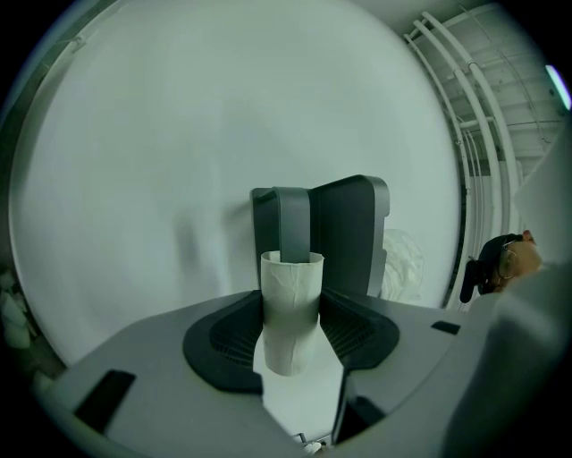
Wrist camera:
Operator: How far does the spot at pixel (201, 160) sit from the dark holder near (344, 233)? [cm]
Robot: 16.5 centimeters
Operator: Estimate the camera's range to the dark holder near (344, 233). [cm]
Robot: 11.7 centimeters
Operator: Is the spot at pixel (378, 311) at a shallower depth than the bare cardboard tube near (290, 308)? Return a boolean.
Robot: true
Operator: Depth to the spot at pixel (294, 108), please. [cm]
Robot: 14.9 centimeters
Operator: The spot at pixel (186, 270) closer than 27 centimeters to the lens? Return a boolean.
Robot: true
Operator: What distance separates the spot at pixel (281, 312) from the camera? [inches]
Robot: 3.0 inches
